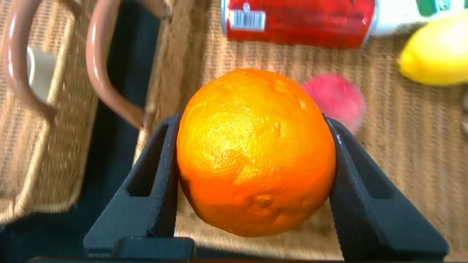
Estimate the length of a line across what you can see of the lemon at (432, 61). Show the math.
Physical size ≈ 6.1 cm
Opposite edges: (432, 20), (432, 85)
Apparent size = 85 - 20 = 65 px
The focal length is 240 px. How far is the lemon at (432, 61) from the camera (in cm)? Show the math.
Distance from the camera = focal length · physical size / apparent size = 240 · 6.1 / 65 = 22.5 cm
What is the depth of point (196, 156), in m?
0.08
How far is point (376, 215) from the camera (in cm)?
6.9
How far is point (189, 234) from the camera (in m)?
0.19
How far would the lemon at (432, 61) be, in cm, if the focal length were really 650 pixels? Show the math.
Distance from the camera = focal length · physical size / apparent size = 650 · 6.1 / 65 = 61.0 cm
